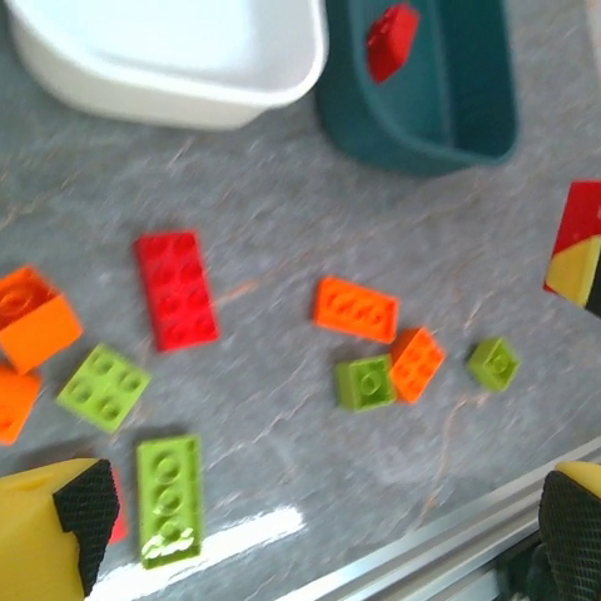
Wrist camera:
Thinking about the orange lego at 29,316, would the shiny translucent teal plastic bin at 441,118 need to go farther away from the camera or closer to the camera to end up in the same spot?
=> closer
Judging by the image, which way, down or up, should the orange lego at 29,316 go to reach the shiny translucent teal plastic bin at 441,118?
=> up
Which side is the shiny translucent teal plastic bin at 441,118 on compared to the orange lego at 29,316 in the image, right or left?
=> right
